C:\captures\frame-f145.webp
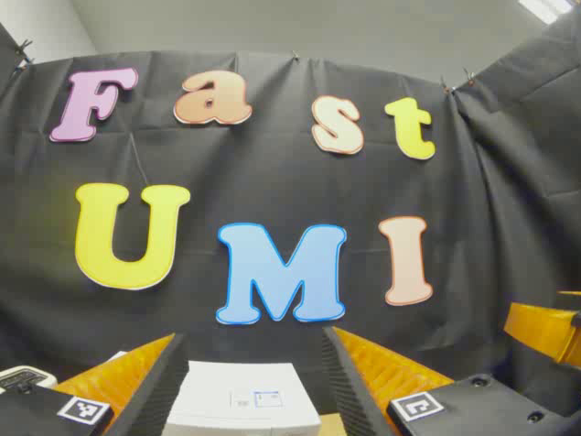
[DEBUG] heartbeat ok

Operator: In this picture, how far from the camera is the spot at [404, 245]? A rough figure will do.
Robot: Estimated at 901 millimeters.
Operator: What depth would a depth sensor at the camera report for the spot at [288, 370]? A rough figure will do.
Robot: The depth is 601 millimeters.
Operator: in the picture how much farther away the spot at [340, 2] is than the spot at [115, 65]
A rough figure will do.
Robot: About 801 millimeters further away.
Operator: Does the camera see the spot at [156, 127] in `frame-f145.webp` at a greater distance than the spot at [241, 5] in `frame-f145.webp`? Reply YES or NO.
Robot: NO.
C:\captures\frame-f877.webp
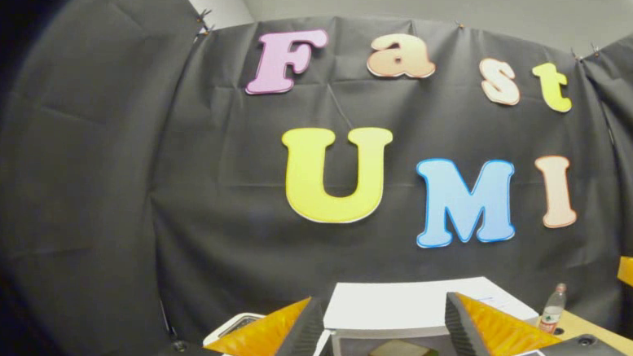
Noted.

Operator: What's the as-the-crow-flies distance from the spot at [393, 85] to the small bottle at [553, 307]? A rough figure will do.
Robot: The distance is about 998 millimeters.
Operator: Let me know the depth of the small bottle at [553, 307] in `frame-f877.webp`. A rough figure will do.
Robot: It's roughly 416 millimeters from the lens.
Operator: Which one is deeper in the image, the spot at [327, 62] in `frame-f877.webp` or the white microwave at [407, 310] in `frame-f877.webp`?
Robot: The more distant is the spot at [327, 62] in `frame-f877.webp`.
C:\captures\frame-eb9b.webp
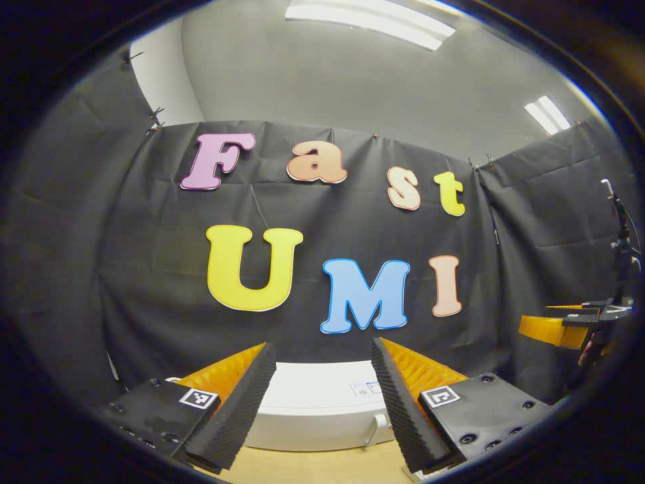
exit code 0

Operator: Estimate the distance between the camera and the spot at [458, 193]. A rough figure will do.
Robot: 1050 millimeters or so.
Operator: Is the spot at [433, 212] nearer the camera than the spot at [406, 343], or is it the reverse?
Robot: The spot at [406, 343], it seems.
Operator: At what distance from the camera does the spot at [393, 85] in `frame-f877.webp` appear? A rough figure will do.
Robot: The camera is 852 millimeters from the spot at [393, 85] in `frame-f877.webp`.
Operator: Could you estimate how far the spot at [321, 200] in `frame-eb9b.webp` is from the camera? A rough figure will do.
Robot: Depth: 849 millimeters.
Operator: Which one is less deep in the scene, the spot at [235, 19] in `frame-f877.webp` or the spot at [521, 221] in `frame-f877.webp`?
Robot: The nearer one is the spot at [521, 221] in `frame-f877.webp`.
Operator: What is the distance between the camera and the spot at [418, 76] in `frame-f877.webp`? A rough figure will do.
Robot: 841 millimeters, roughly.
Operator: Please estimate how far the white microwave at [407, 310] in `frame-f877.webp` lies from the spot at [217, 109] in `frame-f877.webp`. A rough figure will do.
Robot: They're about 944 millimeters apart.
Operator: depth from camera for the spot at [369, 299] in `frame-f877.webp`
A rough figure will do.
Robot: It's about 540 millimeters away.
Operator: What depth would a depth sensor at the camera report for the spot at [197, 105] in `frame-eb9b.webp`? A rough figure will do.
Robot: 1704 millimeters or so.
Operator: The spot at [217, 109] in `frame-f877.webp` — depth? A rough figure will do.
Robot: 915 millimeters from the camera.
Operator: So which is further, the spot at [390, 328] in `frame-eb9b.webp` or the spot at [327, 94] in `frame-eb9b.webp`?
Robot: The spot at [327, 94] in `frame-eb9b.webp`, it's more distant.
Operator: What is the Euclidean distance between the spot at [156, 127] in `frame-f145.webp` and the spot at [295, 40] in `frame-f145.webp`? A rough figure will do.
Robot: The distance is about 1904 millimeters.
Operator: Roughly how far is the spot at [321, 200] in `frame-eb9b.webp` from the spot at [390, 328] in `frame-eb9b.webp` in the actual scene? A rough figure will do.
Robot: 648 millimeters or so.
